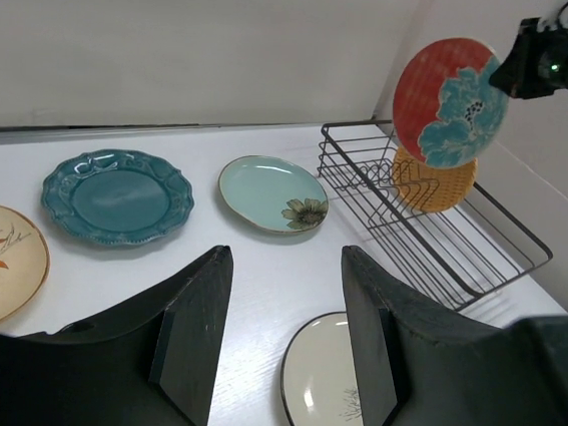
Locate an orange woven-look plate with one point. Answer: (433,183)
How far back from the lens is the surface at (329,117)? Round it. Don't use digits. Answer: one hundred one centimetres
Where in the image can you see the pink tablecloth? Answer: no pink tablecloth visible
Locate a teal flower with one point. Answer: (448,100)
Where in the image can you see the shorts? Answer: not found
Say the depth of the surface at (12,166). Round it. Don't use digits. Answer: fifty-nine centimetres
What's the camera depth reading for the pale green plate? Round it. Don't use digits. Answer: seventy-one centimetres
